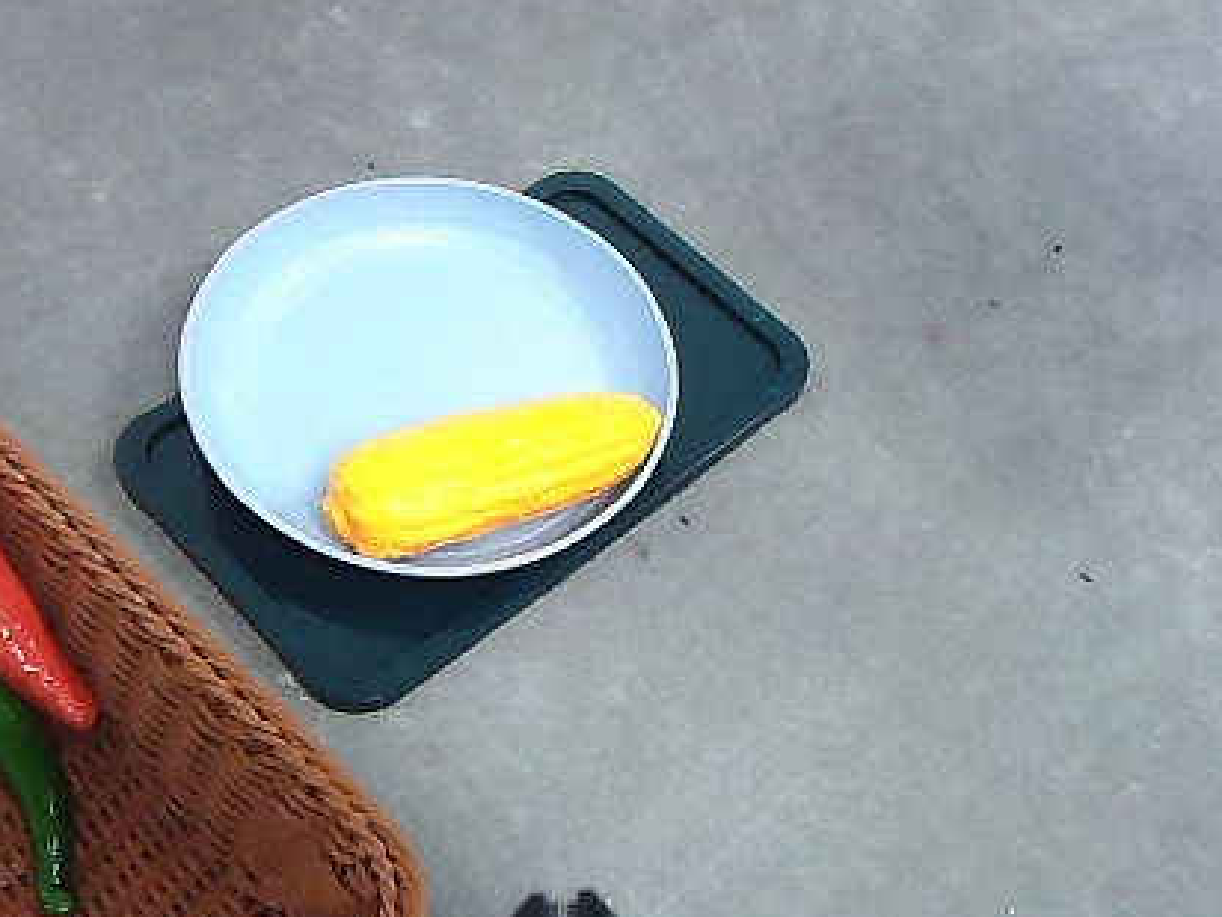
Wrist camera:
1. I'd like to know the width of the corn.
A: 2.5 centimeters
B: 4.6 centimeters
C: 1.4 centimeters
D: 0.8 centimeters
B
